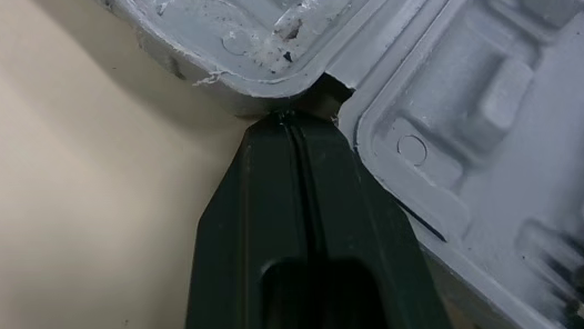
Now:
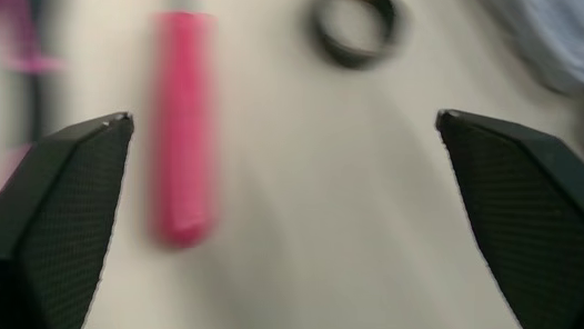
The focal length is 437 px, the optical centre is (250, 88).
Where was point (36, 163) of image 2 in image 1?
on the gripper
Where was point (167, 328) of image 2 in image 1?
out of view
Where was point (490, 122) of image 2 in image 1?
on the gripper
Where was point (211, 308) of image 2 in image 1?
out of view
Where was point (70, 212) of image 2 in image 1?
on the gripper
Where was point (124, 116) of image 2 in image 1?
on the gripper
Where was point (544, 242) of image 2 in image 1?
on the gripper
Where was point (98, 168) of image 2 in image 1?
on the gripper
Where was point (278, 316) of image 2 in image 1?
out of view
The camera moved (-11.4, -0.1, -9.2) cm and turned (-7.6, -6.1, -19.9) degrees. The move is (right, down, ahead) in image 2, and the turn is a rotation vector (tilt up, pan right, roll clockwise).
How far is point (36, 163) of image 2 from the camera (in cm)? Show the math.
Match in image 1: it moves with the camera, so can't triangulate
Depth ≈ 6.8 cm
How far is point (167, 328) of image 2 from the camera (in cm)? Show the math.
Match in image 1: out of view, so can't triangulate
Depth ≈ 13.5 cm
